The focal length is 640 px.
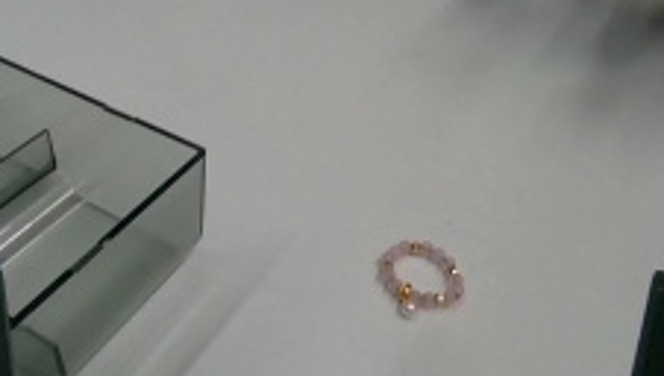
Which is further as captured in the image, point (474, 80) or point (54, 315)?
point (474, 80)

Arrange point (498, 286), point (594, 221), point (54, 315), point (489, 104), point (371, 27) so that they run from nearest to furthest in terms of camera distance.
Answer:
point (54, 315) → point (498, 286) → point (594, 221) → point (489, 104) → point (371, 27)

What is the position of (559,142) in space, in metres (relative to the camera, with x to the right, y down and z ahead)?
(0.095, -0.018, 0.284)

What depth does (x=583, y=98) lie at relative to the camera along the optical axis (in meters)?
0.312

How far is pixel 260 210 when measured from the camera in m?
0.228

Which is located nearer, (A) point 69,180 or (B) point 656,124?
(A) point 69,180

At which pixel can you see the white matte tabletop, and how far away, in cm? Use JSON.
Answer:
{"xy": [465, 74], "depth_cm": 31.3}

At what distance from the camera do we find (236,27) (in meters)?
0.318

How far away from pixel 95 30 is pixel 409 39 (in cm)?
15.3

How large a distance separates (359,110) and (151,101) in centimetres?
8.9

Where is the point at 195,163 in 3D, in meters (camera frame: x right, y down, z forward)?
(-0.037, -0.007, 0.170)

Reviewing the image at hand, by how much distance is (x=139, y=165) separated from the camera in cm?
18.7

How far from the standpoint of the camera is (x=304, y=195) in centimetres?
23.7

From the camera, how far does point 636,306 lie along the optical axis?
22.1 cm

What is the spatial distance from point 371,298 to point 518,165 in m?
0.097

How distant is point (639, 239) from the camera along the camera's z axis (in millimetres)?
246

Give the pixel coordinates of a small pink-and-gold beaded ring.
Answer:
[424, 280]

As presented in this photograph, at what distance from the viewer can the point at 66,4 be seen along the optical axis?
0.314 metres

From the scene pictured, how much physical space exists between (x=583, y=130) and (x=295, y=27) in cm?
14.2
